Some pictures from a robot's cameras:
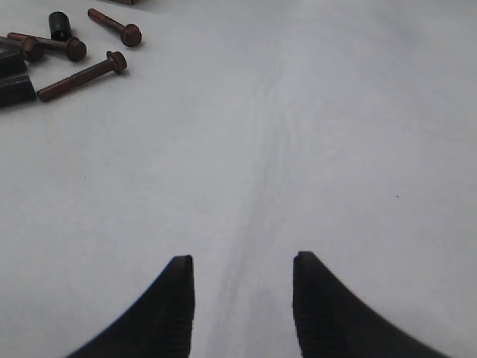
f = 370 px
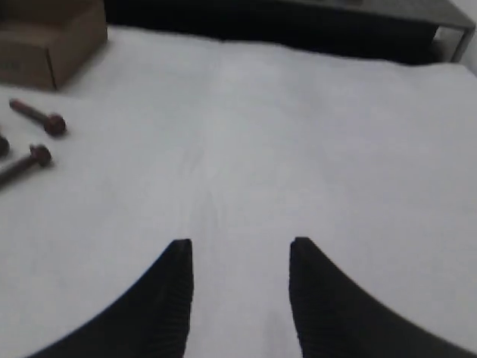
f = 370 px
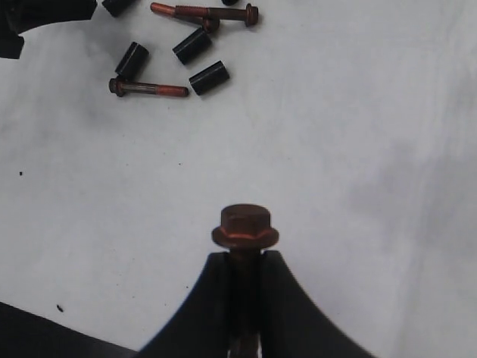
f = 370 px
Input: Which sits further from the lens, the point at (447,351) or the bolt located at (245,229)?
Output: It's the point at (447,351).
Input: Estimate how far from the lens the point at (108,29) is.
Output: Looks like 37.9 centimeters.
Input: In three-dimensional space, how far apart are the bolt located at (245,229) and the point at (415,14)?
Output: Best guess: 30.8 centimeters.
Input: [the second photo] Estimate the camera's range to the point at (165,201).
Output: Maybe 28.8 centimeters.
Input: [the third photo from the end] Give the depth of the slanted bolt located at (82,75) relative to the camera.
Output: It's 30.5 centimeters away.
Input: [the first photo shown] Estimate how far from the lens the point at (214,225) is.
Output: Roughly 23.9 centimeters from the viewpoint.
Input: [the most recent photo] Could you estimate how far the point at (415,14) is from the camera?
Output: Maybe 31.8 centimeters.
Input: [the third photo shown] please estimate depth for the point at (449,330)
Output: 27.9 centimeters, roughly.
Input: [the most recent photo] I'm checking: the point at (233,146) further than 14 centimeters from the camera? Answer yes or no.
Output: yes
